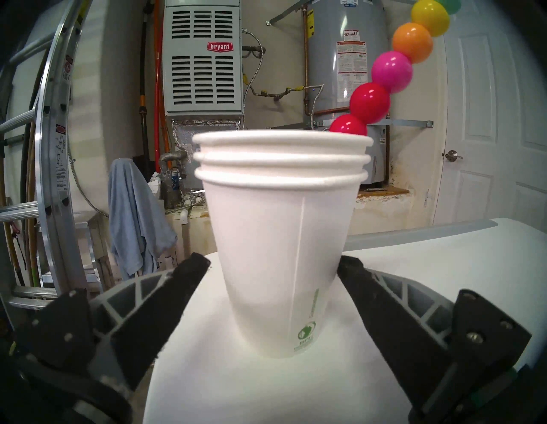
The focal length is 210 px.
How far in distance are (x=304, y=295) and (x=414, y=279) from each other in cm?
16.6

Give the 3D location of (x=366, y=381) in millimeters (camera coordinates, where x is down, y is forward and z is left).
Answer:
(96, 100, -53)

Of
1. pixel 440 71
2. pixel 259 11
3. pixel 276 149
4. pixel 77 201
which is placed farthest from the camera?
pixel 259 11

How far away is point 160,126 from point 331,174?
144.4cm

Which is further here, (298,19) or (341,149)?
(298,19)

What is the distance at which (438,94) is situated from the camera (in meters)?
1.073

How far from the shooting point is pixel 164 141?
1.231 m

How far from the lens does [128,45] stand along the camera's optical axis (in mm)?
963

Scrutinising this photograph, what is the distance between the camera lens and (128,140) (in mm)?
1068

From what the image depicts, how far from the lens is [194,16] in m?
0.768

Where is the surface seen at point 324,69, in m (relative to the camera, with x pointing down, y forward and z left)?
(-0.913, 1.245, -0.340)

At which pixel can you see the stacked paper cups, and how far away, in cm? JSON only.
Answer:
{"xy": [283, 237], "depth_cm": 6.9}

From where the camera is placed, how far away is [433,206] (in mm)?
1251

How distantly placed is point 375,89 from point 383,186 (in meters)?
1.692

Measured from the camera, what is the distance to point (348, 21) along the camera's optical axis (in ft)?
3.576

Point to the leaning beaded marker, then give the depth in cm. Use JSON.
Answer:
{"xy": [390, 71], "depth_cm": 6.9}

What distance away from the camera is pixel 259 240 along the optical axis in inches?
2.77

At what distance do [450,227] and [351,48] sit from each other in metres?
1.360

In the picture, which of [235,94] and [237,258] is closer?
[237,258]
